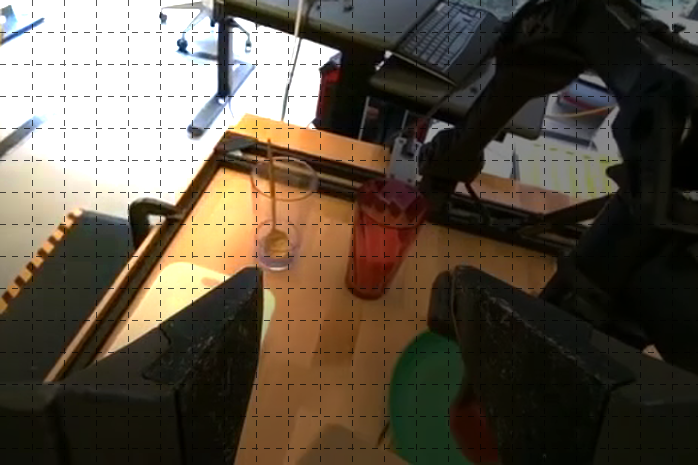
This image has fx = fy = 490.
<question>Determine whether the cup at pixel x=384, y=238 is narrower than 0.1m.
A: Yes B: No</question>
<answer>A</answer>
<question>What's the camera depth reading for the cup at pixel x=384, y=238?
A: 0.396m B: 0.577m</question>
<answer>B</answer>
